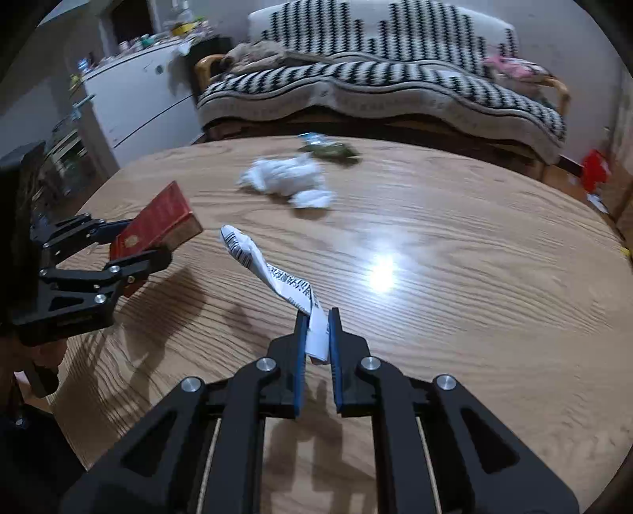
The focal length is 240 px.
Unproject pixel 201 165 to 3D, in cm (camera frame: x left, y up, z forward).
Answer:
(19.0, 15.4, 34.7)

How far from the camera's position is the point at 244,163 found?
1.058 ft

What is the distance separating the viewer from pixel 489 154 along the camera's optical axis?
69.1cm

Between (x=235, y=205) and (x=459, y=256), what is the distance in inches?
9.26

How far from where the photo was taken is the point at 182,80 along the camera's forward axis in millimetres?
1105

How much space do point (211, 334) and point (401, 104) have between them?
0.866 metres

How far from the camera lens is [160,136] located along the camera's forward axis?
1.116 meters

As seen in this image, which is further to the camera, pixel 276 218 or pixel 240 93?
pixel 240 93

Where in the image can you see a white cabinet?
(135,103)

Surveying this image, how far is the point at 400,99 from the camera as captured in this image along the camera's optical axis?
666 mm

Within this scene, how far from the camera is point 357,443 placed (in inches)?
4.38

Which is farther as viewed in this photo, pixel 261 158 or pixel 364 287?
pixel 261 158

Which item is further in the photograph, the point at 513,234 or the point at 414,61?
the point at 414,61

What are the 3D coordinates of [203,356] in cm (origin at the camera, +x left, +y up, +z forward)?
(8.4, -7.2, 15.4)

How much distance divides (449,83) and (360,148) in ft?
2.189

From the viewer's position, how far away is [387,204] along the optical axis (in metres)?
0.233

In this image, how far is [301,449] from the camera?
11.1 centimetres

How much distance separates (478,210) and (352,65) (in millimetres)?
864
